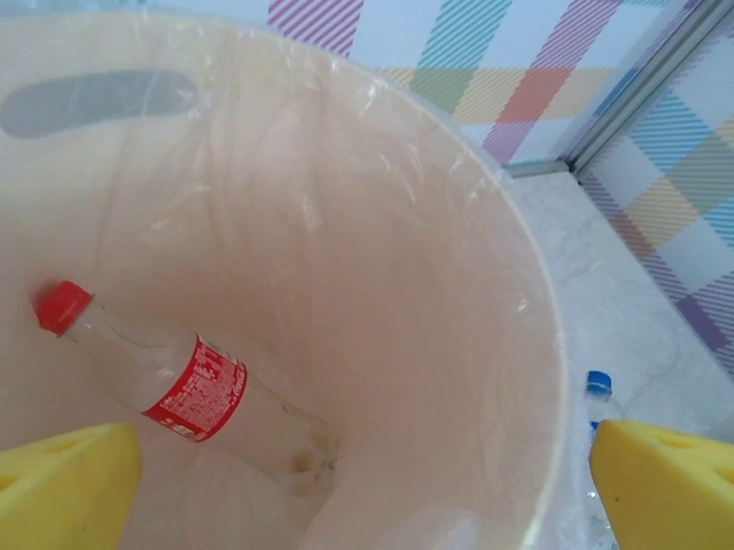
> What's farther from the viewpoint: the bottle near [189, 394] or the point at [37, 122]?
The bottle near [189, 394] is farther.
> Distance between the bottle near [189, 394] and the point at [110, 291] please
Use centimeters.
It's about 8.0 cm.
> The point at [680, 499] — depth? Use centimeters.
Estimated at 6.9 cm.
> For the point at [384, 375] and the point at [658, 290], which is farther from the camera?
My answer is the point at [658, 290].
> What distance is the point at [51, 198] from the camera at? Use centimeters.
Maybe 20.5 cm.
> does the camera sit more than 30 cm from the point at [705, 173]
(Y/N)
Y
